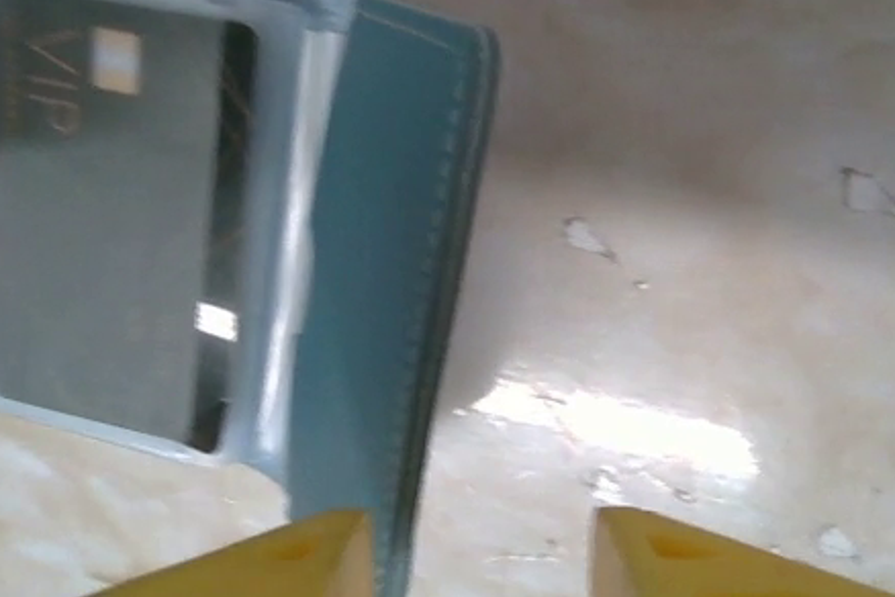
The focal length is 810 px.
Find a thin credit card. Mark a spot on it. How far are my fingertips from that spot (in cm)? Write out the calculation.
Where the fingertips would meet: pixel (483, 545), depth: about 9.3 cm
Thin credit card: pixel (121, 101), depth: about 15.3 cm
Forward = object depth - fingertip depth = 15.3 - 9.3 = 6.0 cm
Right of the fingertips: about -6.9 cm
Down from the fingertips: about -6.2 cm
Distance = sqrt(forward^2 + right^2 + down^2) = sqrt(6.0^2 + (-6.9)^2 + (-6.2)^2) = 11.0 cm
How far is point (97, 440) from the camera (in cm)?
18.6
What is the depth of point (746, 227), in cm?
15.1
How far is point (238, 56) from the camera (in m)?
0.147
